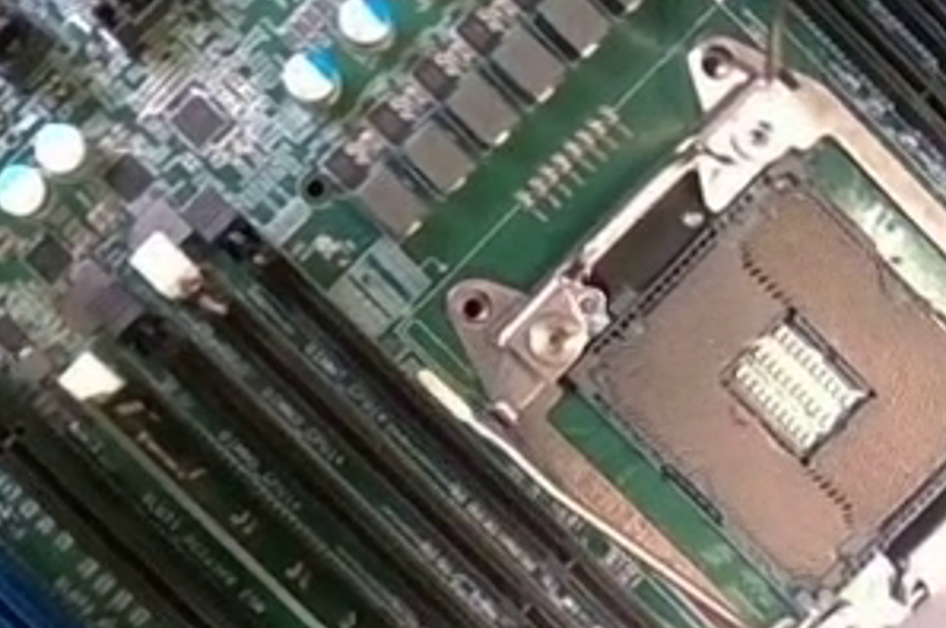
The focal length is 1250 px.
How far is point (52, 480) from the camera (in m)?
0.199
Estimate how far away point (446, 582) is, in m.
0.209
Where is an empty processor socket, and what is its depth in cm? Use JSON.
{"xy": [795, 391], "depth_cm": 20.8}
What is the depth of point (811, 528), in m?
0.207
